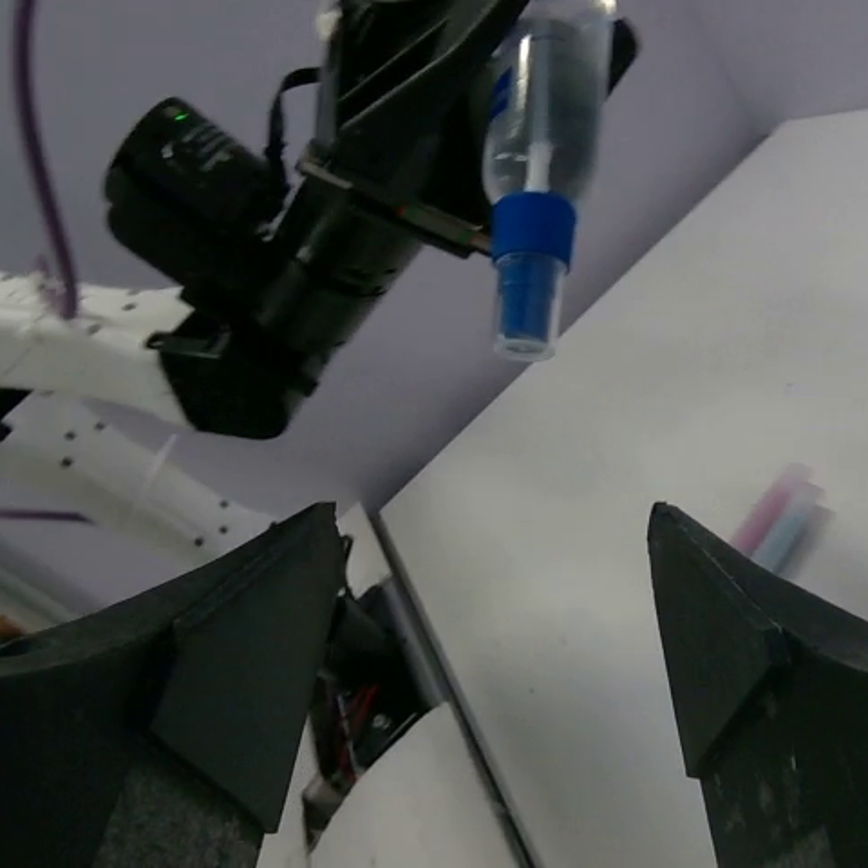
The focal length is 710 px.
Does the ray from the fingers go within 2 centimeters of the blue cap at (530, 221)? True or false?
false
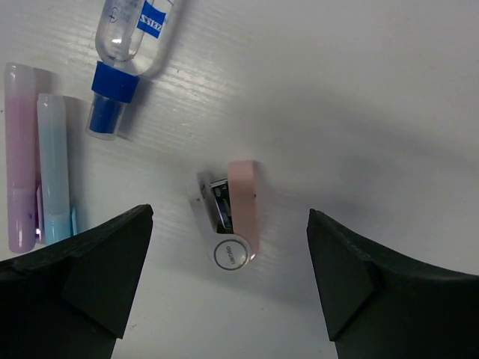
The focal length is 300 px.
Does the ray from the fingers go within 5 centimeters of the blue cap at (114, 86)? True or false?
false
